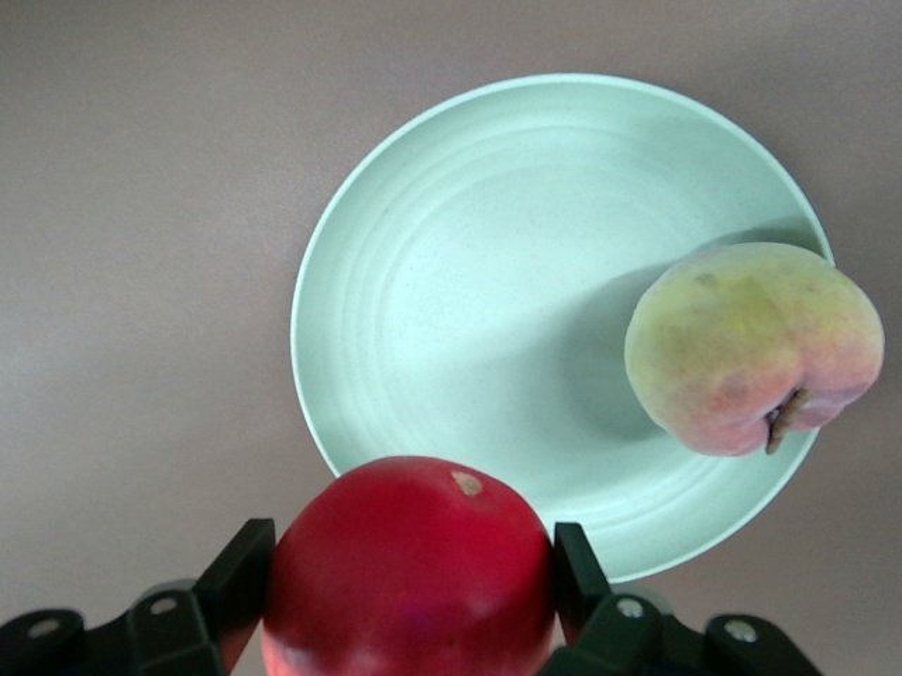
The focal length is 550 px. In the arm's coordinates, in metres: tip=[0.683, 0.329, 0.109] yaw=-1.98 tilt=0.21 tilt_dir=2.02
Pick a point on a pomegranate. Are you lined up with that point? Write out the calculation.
Pomegranate: pixel (410, 578)
Going straight down, the gripper lands at: (459, 406)
Offset right in the picture ≈ 0.007 m (measured parallel to the ground, though from here the point appears left of the landing spot)
Offset up in the picture ≈ 0.019 m (measured parallel to the ground, though from here the point appears below the landing spot)
Picture right, in the arm's axes = (cos(yaw), sin(yaw)) = (cos(-1.98), sin(-1.98)) = (-0.398, -0.917)
Picture up, in the arm's axes = (-sin(yaw), cos(yaw)) = (0.917, -0.398)
Move = offset right × picture right + offset up × picture up = 0.007 × (-0.398, -0.917) + 0.019 × (0.917, -0.398) = (0.015, -0.014) m
Goal = tip + move = (0.683, 0.329) + (0.015, -0.014) = (0.698, 0.315) m
Length of the move = √(0.015² + (-0.014)²) = 0.021 m
Lined up (within 0.02 m)? 0.021 ≥ 0.02, so no
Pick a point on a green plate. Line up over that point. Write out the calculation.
Green plate: pixel (465, 282)
Going straight down, the gripper lands at: (459, 406)
Offset right in the picture ≈ 0.004 m
Offset up in the picture ≈ 0.061 m
Picture right, in the arm's axes = (cos(yaw), sin(yaw)) = (cos(-1.98), sin(-1.98)) = (-0.398, -0.917)
Picture up, in the arm's axes = (-sin(yaw), cos(yaw)) = (0.917, -0.398)
Move = offset right × picture right + offset up × picture up = 0.004 × (-0.398, -0.917) + 0.061 × (0.917, -0.398) = (0.054, -0.028) m
Goal = tip + move = (0.683, 0.329) + (0.054, -0.028) = (0.737, 0.301) m
Length of the move = √(0.054² + (-0.028)²) = 0.061 m
Lined up to begin with (within 0.02 m)? 0.061 ≥ 0.02, so no
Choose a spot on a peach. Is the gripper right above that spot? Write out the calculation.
Peach: pixel (754, 345)
Going straight down, the gripper lands at: (459, 406)
Offset right in the picture ≈ 0.102 m
Offset up in the picture ≈ 0.053 m
Picture right, in the arm's axes = (cos(yaw), sin(yaw)) = (cos(-1.98), sin(-1.98)) = (-0.398, -0.917)
Picture up, in the arm's axes = (-sin(yaw), cos(yaw)) = (0.917, -0.398)
Move = offset right × picture right + offset up × picture up = 0.102 × (-0.398, -0.917) + 0.053 × (0.917, -0.398) = (0.008, -0.115) m
Goal = tip + move = (0.683, 0.329) + (0.008, -0.115) = (0.691, 0.214) m
Length of the move = √(0.008² + (-0.115)²) = 0.115 m
Lined up (within 0.02 m)? 0.115 ≥ 0.02, so no
